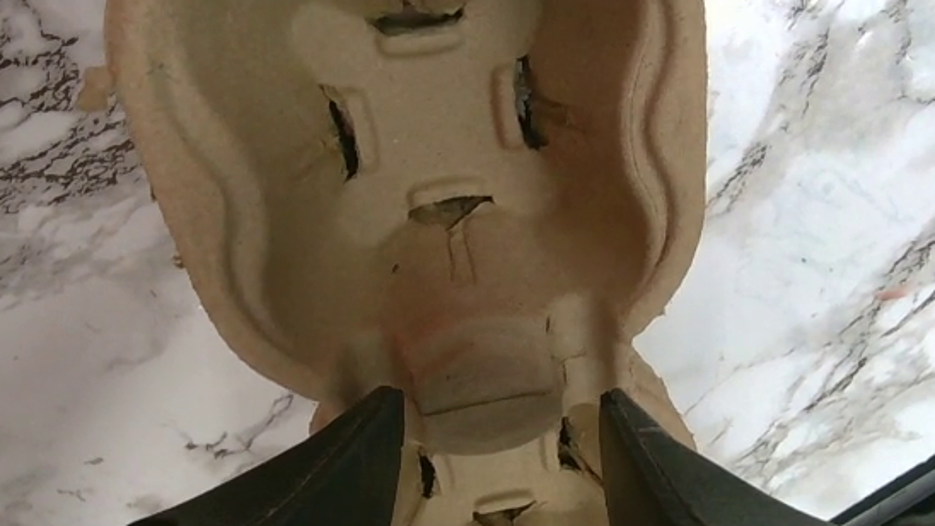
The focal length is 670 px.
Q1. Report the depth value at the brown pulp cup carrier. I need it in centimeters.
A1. It's about 16.1 centimeters away.

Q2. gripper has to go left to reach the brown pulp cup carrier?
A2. Yes.

